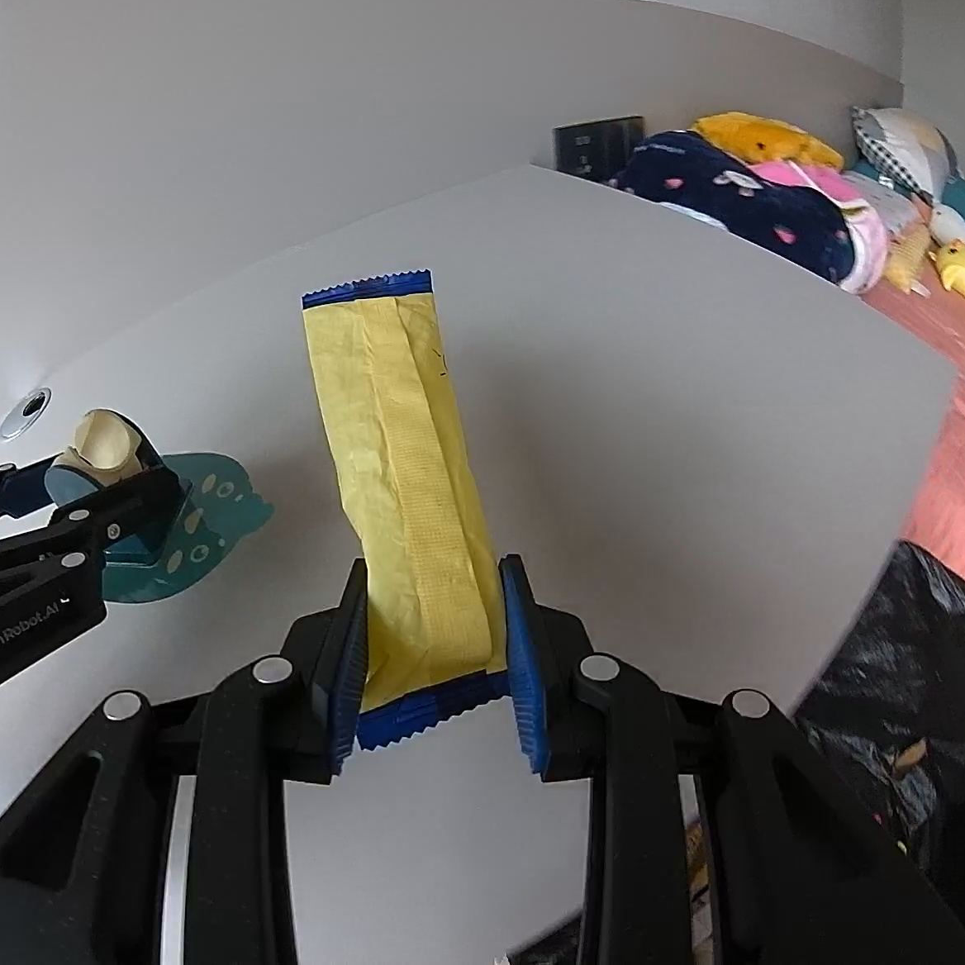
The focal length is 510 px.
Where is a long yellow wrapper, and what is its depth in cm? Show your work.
Pixel: (410, 501)
Endpoints: (344, 507), (475, 487)
Size in pixels = sqrt((475 - 344)**2 + (507 - 487)**2) = 133 px
True size ~ 3.3 cm
Depth = focal length * true size / size in pixels = 510 * 3.3 / 133 = 12.7 cm
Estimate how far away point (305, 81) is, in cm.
34.7
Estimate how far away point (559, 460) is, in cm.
22.1
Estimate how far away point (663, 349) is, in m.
0.261
